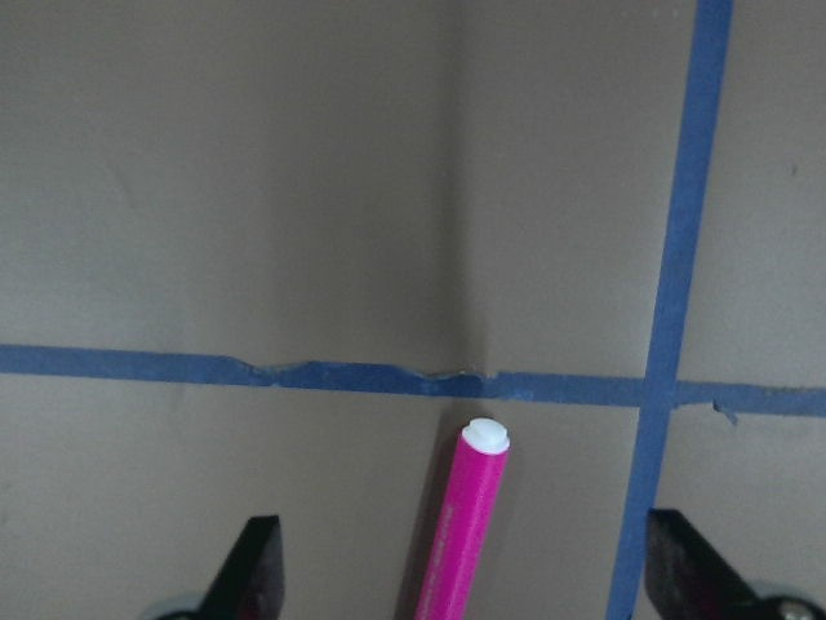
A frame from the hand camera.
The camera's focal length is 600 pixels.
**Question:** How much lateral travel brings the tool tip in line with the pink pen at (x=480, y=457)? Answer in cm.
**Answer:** right by 0.8 centimeters

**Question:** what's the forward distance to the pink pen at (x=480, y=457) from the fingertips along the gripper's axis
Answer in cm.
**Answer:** about 2.7 centimeters

